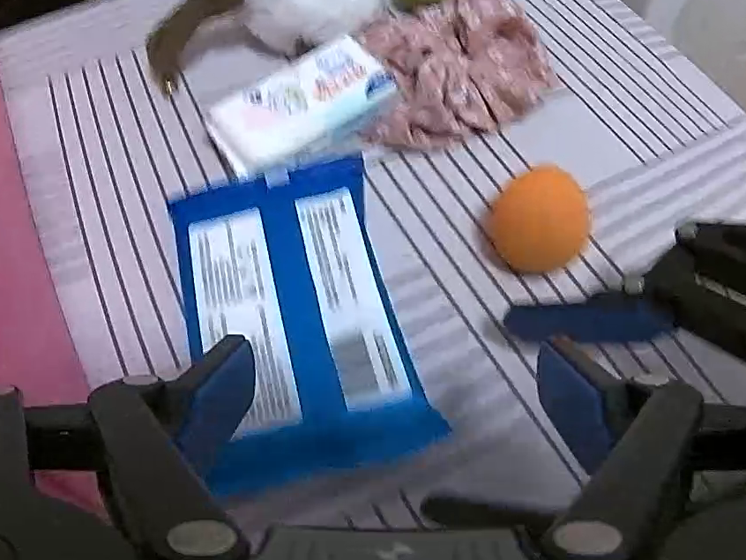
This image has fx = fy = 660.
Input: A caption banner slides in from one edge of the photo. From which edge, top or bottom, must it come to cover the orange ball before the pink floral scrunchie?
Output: bottom
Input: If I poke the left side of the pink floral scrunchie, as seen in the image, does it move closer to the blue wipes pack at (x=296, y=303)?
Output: no
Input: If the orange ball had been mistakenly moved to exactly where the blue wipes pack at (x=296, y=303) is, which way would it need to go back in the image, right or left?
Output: right
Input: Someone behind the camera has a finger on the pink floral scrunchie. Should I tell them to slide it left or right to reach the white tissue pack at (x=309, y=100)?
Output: left
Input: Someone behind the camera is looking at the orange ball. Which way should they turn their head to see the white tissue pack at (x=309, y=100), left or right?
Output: left
